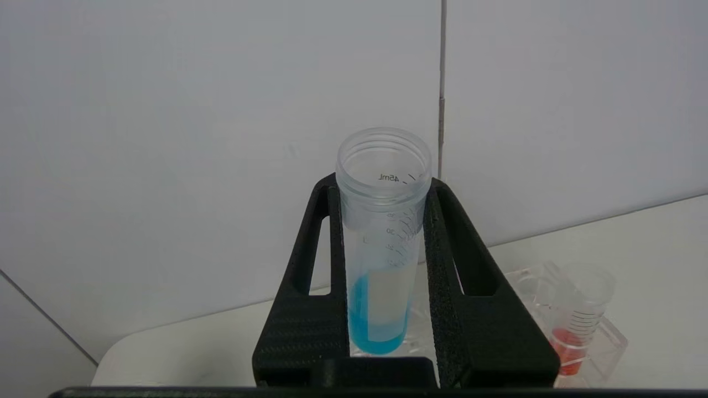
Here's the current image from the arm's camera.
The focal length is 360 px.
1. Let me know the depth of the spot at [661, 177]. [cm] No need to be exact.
It's roughly 43 cm from the lens.
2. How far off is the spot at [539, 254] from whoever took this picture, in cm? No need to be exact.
It's about 42 cm away.
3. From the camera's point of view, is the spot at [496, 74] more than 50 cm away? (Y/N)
N
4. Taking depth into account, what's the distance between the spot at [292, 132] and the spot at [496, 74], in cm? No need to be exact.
~18 cm
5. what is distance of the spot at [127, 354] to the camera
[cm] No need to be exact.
It's roughly 37 cm from the lens.
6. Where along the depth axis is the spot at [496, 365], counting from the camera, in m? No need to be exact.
Close to 0.06 m.
